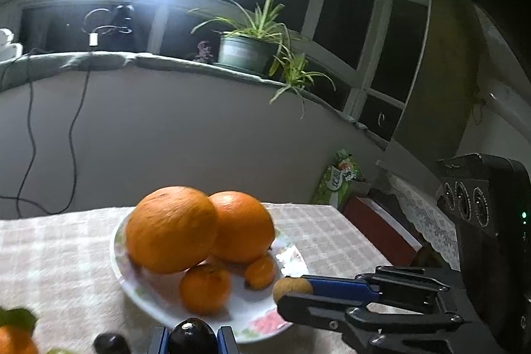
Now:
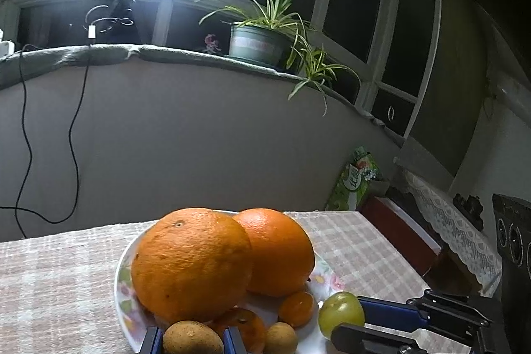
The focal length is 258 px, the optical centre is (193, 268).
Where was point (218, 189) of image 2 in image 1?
[205, 187]
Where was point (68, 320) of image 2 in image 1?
[70, 277]
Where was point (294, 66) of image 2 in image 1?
[278, 73]
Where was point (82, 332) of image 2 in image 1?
[82, 286]
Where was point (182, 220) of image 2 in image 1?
[165, 193]
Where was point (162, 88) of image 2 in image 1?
[154, 93]
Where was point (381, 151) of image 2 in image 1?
[364, 153]
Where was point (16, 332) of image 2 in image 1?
[26, 287]
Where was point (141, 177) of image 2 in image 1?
[133, 173]
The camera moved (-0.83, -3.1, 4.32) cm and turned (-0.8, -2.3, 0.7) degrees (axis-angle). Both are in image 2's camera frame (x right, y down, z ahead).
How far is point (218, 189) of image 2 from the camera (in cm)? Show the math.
Same point in image 1: (205, 187)
Lens distortion: small
Corrected for the turn = (205, 187) rotated by (0.8, 2.3, -0.7) degrees = (214, 183)
Parallax in y = 183 − 189 = -6 px, too small to triangulate
Depth ≈ 61.6 cm
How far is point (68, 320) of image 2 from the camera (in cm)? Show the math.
Same point in image 1: (70, 277)
Lens distortion: too large to triangulate
Depth ≈ 16.7 cm
